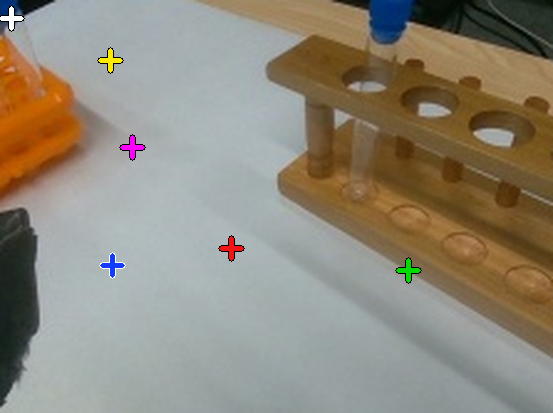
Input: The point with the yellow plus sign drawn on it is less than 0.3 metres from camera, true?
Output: No.
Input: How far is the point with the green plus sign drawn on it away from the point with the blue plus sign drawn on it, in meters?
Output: That's roughly 0.152 metres.
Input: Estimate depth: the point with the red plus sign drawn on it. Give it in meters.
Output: Maybe 0.285 metres.
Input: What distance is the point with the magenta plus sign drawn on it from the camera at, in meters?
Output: Roughly 0.355 metres from the viewpoint.
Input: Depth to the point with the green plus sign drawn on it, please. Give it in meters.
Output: 0.266 metres, roughly.
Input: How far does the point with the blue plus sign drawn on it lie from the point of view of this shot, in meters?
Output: Roughly 0.284 metres.
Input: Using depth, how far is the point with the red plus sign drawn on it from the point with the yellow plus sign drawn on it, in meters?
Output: I get 0.242 metres.
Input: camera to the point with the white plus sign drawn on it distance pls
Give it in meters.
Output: Somewhere near 0.285 metres.
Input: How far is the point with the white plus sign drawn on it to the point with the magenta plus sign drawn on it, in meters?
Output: My estimate is 0.107 metres.
